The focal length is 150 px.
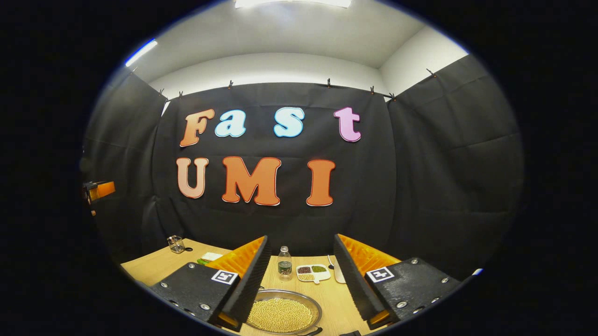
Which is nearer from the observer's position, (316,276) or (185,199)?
(316,276)

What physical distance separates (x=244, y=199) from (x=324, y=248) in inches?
22.96

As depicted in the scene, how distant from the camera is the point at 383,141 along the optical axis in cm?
94.2

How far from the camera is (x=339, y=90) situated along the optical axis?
3.293ft

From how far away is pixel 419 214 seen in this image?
25.28 inches

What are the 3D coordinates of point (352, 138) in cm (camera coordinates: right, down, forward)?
(34.8, -24.5, 91.5)

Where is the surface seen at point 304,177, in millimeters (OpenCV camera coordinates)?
(29, 38, 853)

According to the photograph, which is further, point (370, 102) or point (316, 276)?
point (370, 102)

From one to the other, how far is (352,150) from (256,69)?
4.500 feet

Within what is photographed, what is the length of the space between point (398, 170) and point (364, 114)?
1.749ft

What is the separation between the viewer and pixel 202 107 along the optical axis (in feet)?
2.625

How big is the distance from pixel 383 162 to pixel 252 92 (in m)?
1.077

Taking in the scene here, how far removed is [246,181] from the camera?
0.816m

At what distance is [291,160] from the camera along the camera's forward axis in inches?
33.92

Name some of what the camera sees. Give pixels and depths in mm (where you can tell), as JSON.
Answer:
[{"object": "shallow metal pot", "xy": [283, 315]}, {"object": "small bottle", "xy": [284, 263], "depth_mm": 482}, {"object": "wooden table", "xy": [149, 268]}]

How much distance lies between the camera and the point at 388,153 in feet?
3.045

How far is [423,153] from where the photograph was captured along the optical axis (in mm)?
711
